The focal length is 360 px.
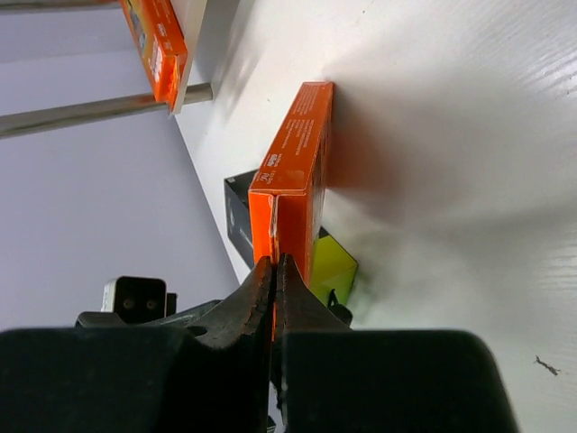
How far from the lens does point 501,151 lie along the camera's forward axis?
0.608ft

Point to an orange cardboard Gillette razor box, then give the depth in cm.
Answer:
(302, 171), 16.4 cm

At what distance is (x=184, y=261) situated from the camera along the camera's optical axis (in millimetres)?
712

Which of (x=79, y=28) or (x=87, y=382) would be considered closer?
(x=87, y=382)

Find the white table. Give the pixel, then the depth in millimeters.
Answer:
(469, 135), 198 millimeters

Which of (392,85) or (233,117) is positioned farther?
(233,117)

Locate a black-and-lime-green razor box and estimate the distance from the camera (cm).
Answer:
(335, 266), 32.3 cm

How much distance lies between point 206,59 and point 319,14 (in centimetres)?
27.2

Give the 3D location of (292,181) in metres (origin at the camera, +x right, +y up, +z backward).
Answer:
(0.001, 0.016, -0.156)

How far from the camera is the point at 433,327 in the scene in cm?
27.1

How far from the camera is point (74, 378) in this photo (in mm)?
31

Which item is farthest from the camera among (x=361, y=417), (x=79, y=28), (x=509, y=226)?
(x=79, y=28)

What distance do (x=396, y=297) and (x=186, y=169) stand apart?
22.55 inches

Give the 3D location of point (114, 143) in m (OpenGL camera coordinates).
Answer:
(-0.351, 0.149, -0.705)

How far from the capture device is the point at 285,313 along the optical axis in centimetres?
8.6

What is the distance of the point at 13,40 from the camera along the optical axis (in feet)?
2.005

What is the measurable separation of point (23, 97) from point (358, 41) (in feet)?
2.269

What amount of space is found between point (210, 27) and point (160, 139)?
0.344 metres

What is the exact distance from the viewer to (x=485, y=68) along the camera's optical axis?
7.06 inches

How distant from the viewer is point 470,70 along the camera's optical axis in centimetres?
18.7
